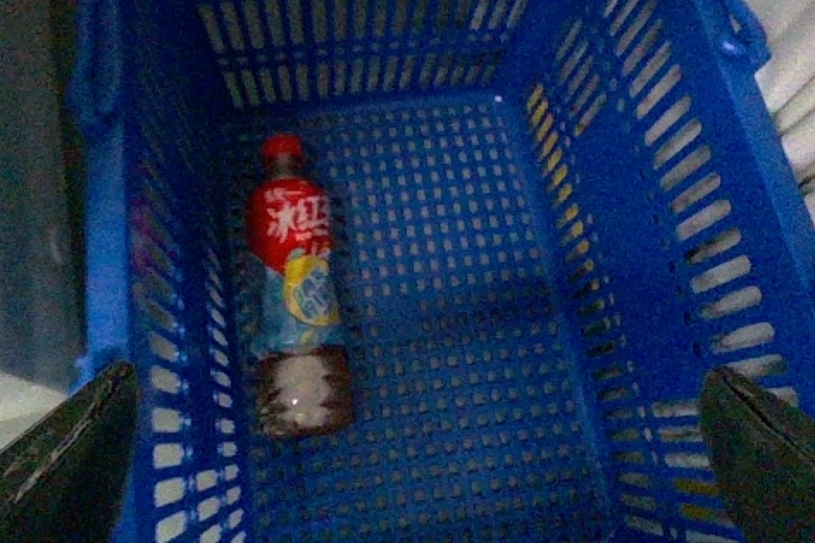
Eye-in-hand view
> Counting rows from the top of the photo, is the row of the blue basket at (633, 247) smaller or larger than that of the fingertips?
The row number is smaller for the blue basket at (633, 247).
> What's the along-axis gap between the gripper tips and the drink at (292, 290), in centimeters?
32.1 centimeters or so.
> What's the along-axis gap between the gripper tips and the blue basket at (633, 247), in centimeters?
30.9 centimeters or so.
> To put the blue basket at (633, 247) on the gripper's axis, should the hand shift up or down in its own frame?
Go down.
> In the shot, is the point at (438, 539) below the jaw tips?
Yes.
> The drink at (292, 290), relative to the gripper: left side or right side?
Looks like left.
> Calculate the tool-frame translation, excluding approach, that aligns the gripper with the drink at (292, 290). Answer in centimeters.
Move 5.5 centimeters to the left and 20.4 centimeters down.
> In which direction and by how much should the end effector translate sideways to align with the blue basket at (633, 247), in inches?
Probably 6.7 inches to the right.
